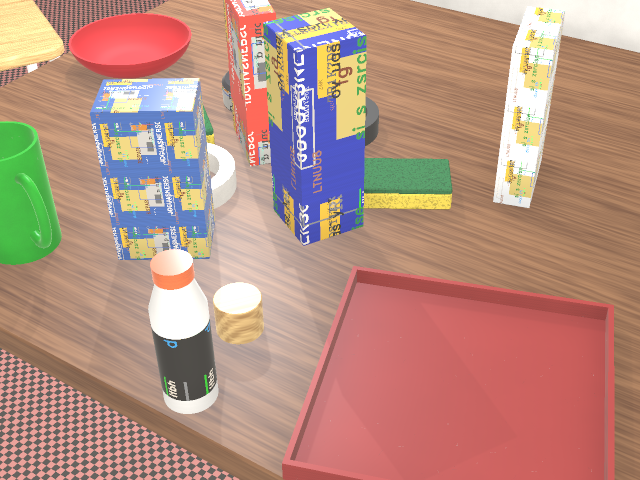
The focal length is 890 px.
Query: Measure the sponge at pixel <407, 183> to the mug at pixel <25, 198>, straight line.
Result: Measured point to point, the sponge at pixel <407, 183> and the mug at pixel <25, 198> are 36.9 cm apart.
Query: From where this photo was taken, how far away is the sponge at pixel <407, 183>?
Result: The z-distance from the camera to the sponge at pixel <407, 183> is 90.2 cm.
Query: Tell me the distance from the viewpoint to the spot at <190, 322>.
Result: Relative to the camera, the spot at <190, 322> sits at a depth of 64.2 cm.
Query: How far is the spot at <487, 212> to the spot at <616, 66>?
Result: The 3D distance between the spot at <487, 212> and the spot at <616, 66> comes to 38.5 cm.
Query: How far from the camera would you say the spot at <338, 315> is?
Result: From where the picture was taken, the spot at <338, 315> is about 75.7 cm away.
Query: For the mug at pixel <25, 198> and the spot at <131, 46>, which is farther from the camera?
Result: Out of the mug at pixel <25, 198> and the spot at <131, 46>, the one further from the camera is the spot at <131, 46>.
